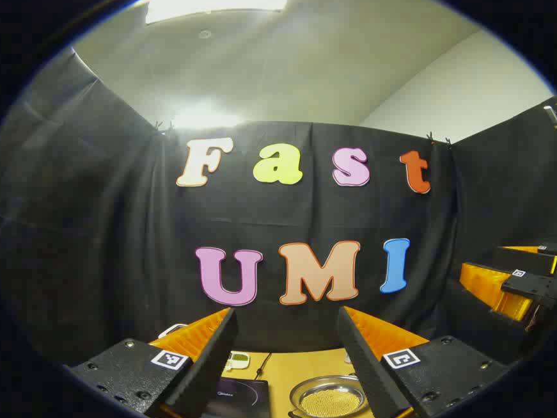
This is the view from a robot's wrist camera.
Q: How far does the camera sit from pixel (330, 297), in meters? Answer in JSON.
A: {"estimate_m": 0.774}
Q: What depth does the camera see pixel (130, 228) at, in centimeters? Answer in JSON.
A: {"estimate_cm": 78.6}
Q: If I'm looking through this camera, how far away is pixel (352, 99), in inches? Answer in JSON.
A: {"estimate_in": 67.9}
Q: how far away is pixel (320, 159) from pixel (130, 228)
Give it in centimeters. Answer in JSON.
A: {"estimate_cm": 97.9}
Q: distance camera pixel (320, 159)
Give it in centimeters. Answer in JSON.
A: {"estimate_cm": 90.4}
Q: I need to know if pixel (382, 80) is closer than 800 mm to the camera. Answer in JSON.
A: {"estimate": false}
